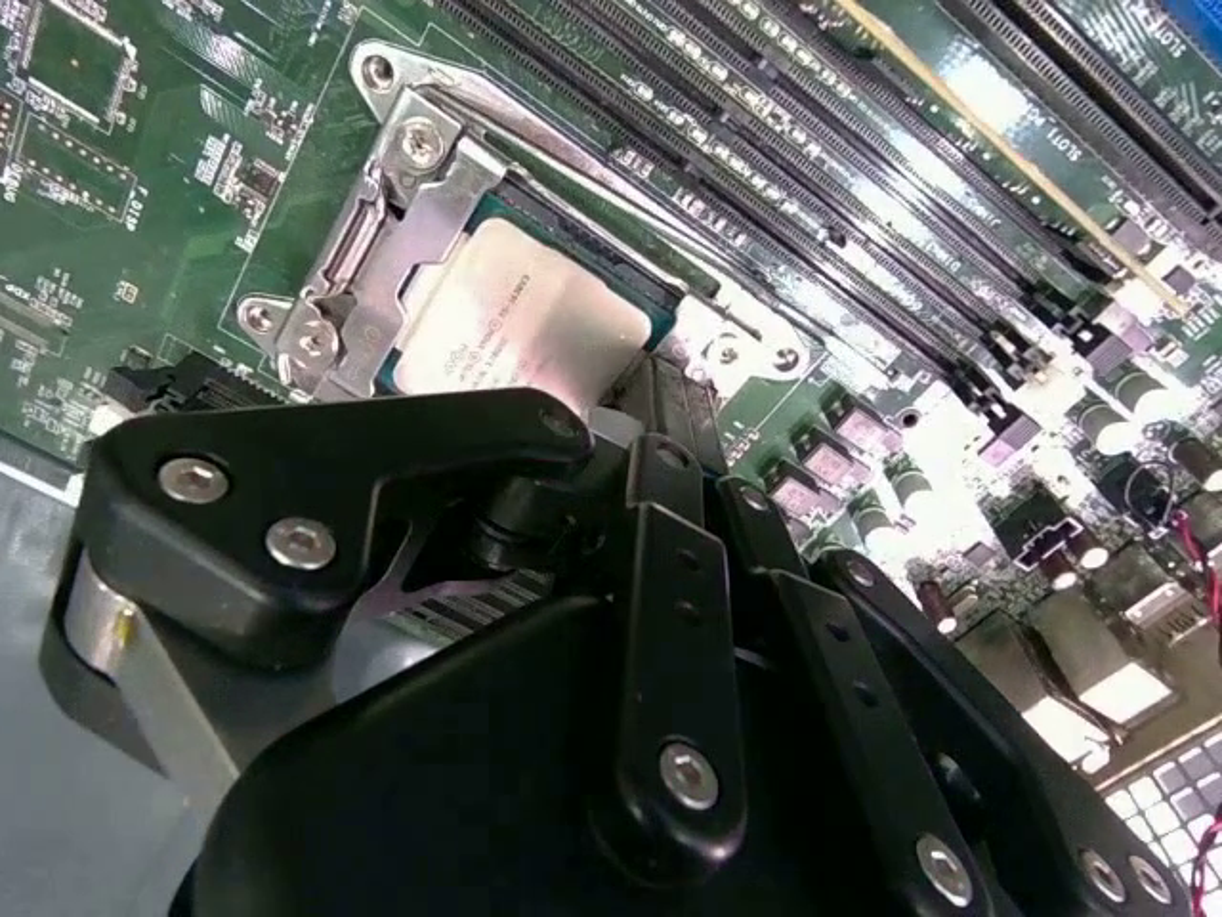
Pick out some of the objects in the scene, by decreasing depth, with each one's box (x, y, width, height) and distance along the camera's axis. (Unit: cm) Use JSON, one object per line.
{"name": "red wire", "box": [1174, 514, 48, 403], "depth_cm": 15.4}
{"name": "green motherboard", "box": [0, 0, 1222, 489], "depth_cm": 14.0}
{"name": "thin yellow strip", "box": [834, 0, 356, 317], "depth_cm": 13.9}

